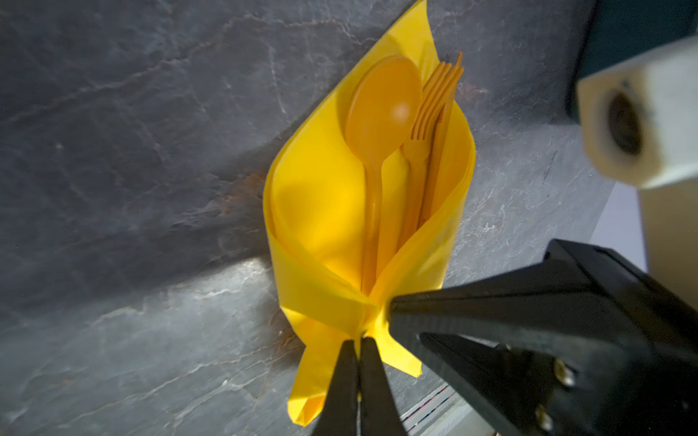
Now find how far the utensils seen at x=381, y=109 is from pixel x=403, y=20.
A) 7.5 cm B) 4.0 cm
Answer:
B)
In this picture, how far from the camera is the utensils seen at x=381, y=109?
A) 11.6 cm B) 18.2 cm
Answer:
A)
What distance is pixel x=438, y=242 from the camera at?
A) 25.5 cm B) 12.7 cm C) 3.1 cm D) 6.3 cm
Answer:
B)
How far is pixel x=84, y=391 from me, looking through this camera?
A) 16.7 cm B) 9.4 cm
Answer:
B)
How far from pixel x=438, y=242 is pixel x=511, y=143?
A) 27.7 cm B) 13.8 cm
Answer:
B)
What's the distance to pixel x=403, y=20 from the camera position?
A) 3.8 cm B) 6.6 cm C) 11.6 cm D) 20.3 cm
Answer:
C)
Give the range difference of pixel x=559, y=169 relative to pixel x=511, y=143.
A) 11.7 cm B) 7.7 cm
Answer:
B)
Which is farther from the spot the photo was taken from, pixel x=113, y=111 or pixel x=386, y=105?
A) pixel x=386, y=105 B) pixel x=113, y=111
Answer:
A)
